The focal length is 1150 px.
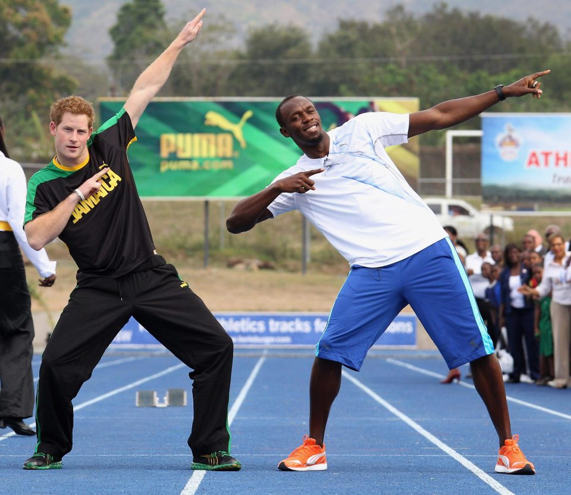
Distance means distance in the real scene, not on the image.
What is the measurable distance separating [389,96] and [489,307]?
45646mm

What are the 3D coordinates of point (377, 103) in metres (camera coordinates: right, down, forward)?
(2.45, -3.83, 30.69)

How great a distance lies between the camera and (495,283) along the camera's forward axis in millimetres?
16609

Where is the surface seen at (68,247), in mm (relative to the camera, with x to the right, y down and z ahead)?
(-1191, -2, 6324)

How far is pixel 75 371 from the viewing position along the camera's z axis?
6.19m

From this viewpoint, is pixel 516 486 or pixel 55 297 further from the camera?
pixel 55 297

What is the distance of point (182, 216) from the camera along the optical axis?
51094mm

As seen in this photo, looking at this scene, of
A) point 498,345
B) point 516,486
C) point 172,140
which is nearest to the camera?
point 516,486

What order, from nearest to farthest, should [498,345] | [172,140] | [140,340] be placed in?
[498,345], [140,340], [172,140]

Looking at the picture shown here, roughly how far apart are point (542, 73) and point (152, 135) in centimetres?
2561

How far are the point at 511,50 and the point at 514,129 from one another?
50742 mm

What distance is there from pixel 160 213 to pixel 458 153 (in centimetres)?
1408

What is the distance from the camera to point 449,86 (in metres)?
61.4

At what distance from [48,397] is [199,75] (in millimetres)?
62635

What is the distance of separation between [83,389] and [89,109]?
8.70 metres

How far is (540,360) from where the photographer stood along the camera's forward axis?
15461mm

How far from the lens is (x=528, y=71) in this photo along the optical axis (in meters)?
68.9

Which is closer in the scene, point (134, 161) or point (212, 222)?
point (134, 161)

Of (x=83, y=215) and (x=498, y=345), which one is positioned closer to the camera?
(x=83, y=215)

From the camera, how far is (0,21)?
55.2 m

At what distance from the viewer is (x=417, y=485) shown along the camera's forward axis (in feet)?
18.8

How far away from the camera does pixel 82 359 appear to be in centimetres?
621

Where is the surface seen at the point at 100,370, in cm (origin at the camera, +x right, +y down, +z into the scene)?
(-305, 203, 1894)
